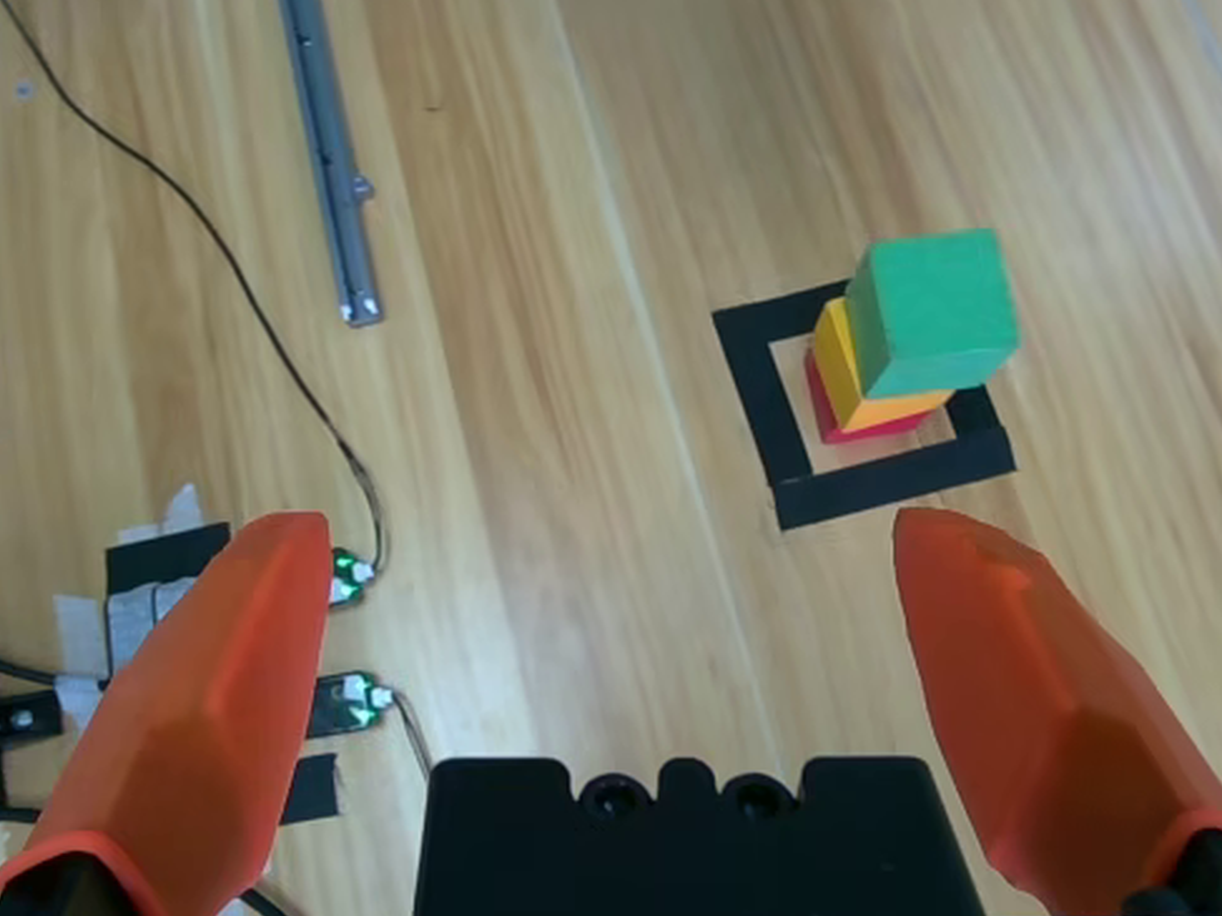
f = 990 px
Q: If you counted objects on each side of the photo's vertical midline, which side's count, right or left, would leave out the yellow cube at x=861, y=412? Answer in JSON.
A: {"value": "left"}
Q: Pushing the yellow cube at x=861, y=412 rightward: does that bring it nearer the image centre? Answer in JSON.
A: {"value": "no"}
